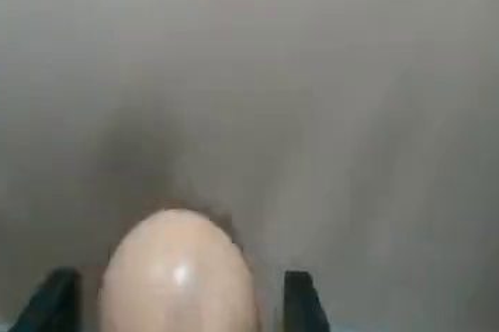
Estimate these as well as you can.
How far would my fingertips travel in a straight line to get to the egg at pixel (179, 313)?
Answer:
37mm
